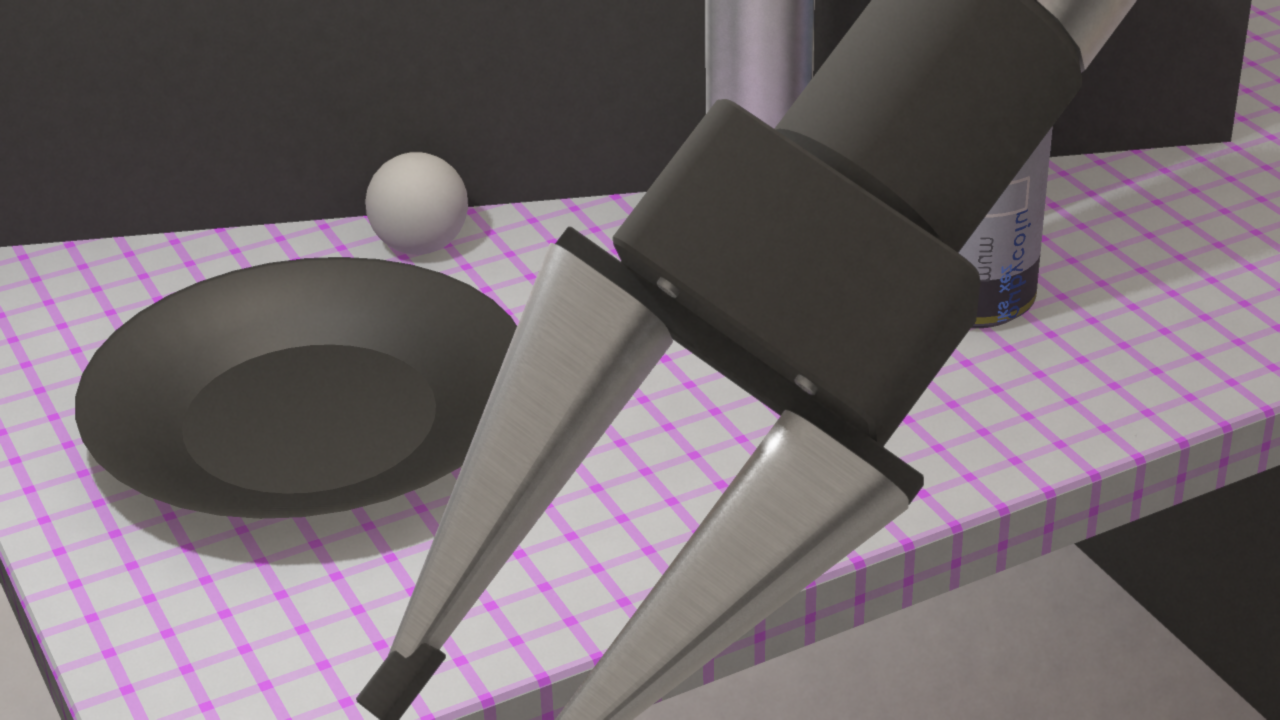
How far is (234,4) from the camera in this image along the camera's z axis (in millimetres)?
906

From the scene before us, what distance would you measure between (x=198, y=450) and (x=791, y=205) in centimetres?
43.8

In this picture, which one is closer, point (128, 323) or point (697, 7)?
point (128, 323)

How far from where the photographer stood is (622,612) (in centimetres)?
75.1

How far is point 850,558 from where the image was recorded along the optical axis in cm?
77.2

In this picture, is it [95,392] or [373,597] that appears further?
[95,392]

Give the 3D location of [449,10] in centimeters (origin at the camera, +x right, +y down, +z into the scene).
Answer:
(-7.9, -14.5, 92.0)

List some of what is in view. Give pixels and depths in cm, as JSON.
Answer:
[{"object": "ball", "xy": [416, 203], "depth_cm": 91.4}]

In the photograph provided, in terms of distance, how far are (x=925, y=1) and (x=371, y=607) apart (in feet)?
1.24

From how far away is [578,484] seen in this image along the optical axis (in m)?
0.81

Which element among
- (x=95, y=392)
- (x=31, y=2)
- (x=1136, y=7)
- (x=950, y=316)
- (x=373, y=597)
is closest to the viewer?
(x=950, y=316)

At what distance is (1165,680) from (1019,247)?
1228 millimetres

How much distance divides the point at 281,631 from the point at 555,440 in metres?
0.33

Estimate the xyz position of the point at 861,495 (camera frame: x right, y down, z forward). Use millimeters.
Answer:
(43, 26, 432)

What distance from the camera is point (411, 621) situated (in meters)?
0.44

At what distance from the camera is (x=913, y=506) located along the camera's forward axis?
0.80m

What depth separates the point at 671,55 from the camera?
945mm

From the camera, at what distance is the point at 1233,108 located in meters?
1.00
